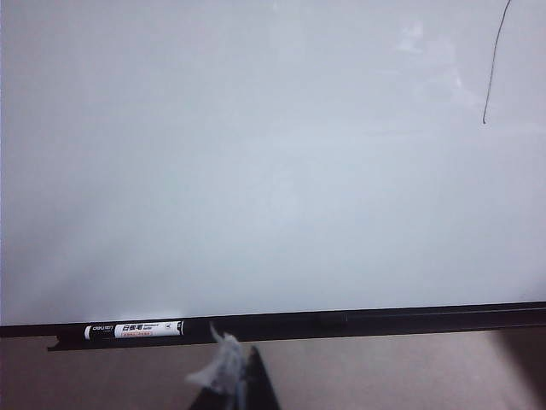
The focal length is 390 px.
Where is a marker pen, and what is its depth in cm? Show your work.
Location: (145, 329)
Endpoints: (83, 332), (182, 328)
Apparent size = sqrt((182 - 83)^2 + (332 - 328)^2) = 99 px
Actual size ≈ 11.3 cm
Depth = focal length * actual size / apparent size = 390 * 11.3 / 99 = 44.5 cm
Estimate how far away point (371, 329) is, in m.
0.447
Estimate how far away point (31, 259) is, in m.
0.418
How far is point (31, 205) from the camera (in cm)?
39.1
